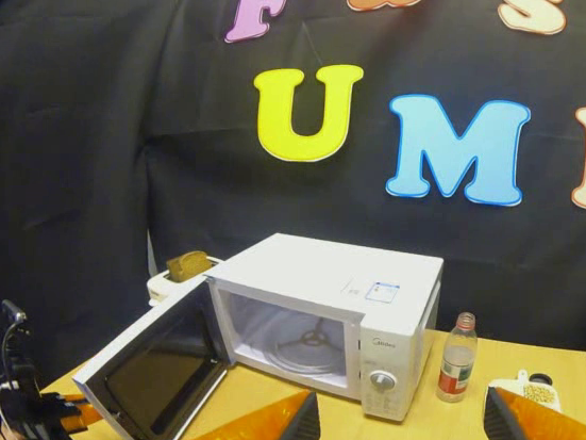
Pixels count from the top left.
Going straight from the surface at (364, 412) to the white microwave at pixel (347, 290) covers 25.6 cm.
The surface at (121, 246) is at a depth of 111.1 cm.
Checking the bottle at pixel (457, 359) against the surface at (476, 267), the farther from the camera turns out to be the surface at (476, 267).
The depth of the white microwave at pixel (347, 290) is 53.9 cm.
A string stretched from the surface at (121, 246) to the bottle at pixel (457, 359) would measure 111.2 cm.
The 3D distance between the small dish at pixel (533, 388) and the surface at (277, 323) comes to 59.1 cm.
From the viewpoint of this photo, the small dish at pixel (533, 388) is 45.5 cm away.
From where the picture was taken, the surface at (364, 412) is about 50.1 cm away.
